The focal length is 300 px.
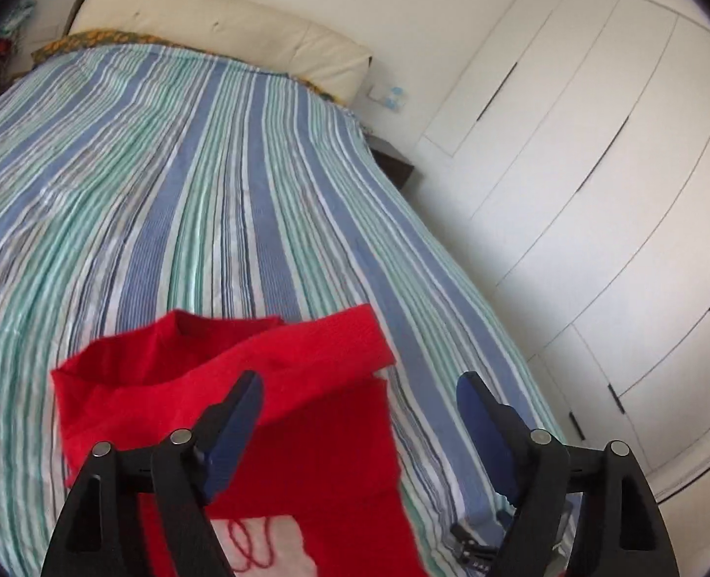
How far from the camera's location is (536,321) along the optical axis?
124.9cm

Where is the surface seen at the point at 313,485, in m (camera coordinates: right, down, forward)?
(-0.045, 0.206, 0.267)

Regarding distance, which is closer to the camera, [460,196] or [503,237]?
[503,237]

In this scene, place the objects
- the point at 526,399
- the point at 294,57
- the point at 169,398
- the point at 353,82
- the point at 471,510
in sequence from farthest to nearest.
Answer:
the point at 353,82 > the point at 294,57 > the point at 526,399 > the point at 471,510 > the point at 169,398

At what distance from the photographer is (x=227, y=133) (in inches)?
32.63

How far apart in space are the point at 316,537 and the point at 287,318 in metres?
0.291

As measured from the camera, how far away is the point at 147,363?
268mm

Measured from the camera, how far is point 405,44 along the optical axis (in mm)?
1424

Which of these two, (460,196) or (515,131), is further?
(460,196)

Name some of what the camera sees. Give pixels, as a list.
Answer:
- red garment [284, 410]

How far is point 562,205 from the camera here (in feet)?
3.861

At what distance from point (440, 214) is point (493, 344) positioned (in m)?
1.405

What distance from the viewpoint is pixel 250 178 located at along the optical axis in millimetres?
689

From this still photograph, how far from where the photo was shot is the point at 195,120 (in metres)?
0.794

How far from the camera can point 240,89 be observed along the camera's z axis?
39.17 inches

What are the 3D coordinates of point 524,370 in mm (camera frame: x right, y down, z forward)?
(381, 181, 586)

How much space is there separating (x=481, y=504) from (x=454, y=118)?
215.4 centimetres

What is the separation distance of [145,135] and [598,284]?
1.732m
